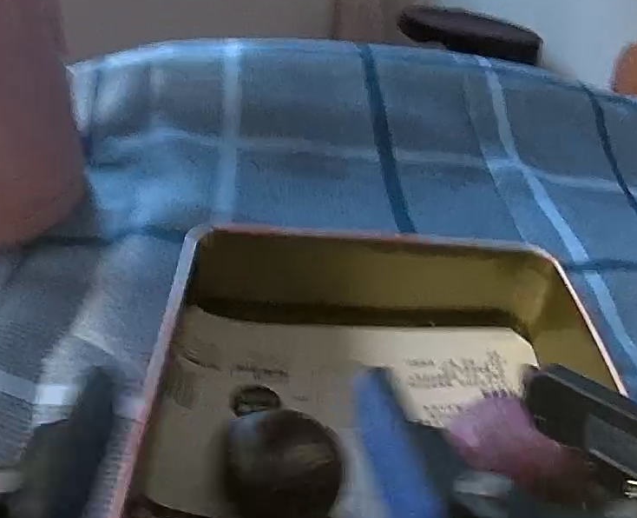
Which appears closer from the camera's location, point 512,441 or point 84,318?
point 512,441

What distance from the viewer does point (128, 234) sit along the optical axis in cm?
26.8

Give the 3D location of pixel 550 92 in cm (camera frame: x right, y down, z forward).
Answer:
(20.0, -13.6, 40.6)

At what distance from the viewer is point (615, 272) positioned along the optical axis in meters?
0.283

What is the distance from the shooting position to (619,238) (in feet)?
1.037

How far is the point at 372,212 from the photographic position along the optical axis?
31.5cm

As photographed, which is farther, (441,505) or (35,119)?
(35,119)

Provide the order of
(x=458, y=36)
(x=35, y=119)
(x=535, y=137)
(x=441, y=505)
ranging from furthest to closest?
(x=458, y=36) > (x=535, y=137) > (x=35, y=119) > (x=441, y=505)

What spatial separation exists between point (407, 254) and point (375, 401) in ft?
0.366

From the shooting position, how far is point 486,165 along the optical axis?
362 mm

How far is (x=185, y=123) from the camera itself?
1.138 ft

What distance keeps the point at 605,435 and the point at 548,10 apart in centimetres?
262.8

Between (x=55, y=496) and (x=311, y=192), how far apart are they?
0.263 meters

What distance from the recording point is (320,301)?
0.230 metres

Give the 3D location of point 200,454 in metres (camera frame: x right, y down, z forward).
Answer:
(-0.037, 0.065, 0.165)

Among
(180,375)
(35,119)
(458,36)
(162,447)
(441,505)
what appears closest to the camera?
(441,505)

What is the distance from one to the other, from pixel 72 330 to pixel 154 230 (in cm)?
8.0

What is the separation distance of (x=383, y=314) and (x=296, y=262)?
0.157 ft

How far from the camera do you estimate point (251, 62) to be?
37.2 cm

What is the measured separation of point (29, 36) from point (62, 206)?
98 mm

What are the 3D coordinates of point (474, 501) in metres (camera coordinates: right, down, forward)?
(0.026, 0.038, 0.076)

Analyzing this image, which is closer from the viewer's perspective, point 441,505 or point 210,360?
point 441,505

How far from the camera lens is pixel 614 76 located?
6.328ft
